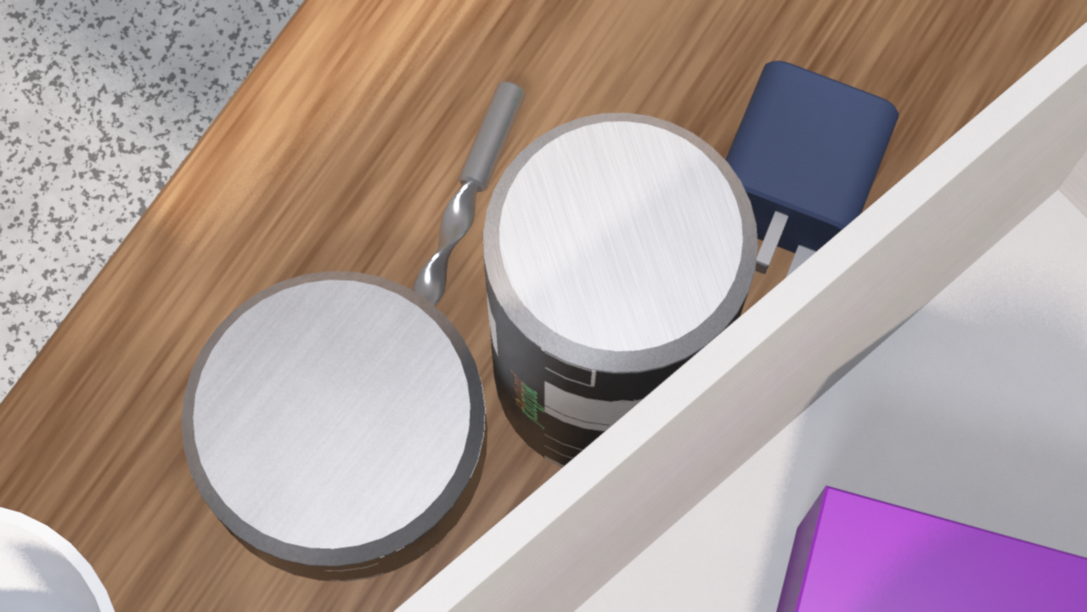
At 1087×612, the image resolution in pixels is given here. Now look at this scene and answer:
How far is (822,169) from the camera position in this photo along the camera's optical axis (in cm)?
55.2

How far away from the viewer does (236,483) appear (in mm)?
525

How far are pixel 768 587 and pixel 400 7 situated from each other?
215 millimetres

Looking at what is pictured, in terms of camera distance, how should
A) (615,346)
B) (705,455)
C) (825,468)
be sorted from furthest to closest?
(825,468), (705,455), (615,346)

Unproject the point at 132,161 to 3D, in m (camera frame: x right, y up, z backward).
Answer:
(-0.327, 0.115, -1.521)

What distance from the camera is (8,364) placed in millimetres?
1471

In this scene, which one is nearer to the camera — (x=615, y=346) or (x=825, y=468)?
(x=615, y=346)

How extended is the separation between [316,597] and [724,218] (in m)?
0.178

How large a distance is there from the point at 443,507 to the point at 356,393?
0.040m

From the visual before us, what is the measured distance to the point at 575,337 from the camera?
446 mm

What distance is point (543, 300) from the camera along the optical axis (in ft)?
1.474

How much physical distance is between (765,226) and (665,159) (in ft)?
0.383

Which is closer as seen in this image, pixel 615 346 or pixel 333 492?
pixel 615 346

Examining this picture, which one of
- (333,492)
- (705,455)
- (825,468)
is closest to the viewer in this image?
(705,455)

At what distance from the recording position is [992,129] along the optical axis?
41.1cm

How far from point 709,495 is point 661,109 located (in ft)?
0.406

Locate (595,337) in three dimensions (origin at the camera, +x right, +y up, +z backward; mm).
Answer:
(12, -7, -446)

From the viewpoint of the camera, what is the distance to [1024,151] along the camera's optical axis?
0.457 m

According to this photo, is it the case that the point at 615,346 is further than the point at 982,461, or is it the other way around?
the point at 982,461

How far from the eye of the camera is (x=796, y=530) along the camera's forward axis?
21.78 inches

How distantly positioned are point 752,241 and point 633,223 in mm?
29

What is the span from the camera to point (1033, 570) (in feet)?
1.606

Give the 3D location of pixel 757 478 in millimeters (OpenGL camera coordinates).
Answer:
(62, -50, -558)
